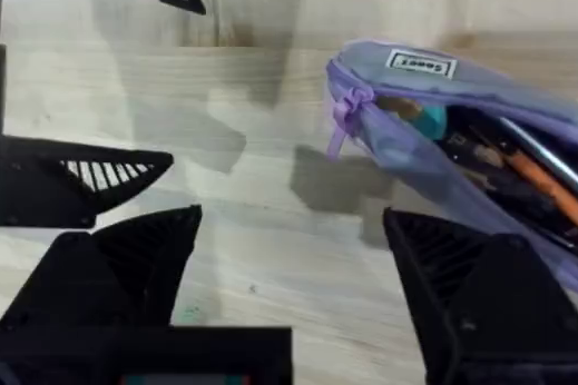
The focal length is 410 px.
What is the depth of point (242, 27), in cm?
34.1
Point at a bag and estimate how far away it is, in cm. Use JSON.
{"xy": [376, 69], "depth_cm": 24.1}
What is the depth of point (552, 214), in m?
0.252
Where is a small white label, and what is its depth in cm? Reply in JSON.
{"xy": [411, 61], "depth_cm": 24.5}
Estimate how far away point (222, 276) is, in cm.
40.1
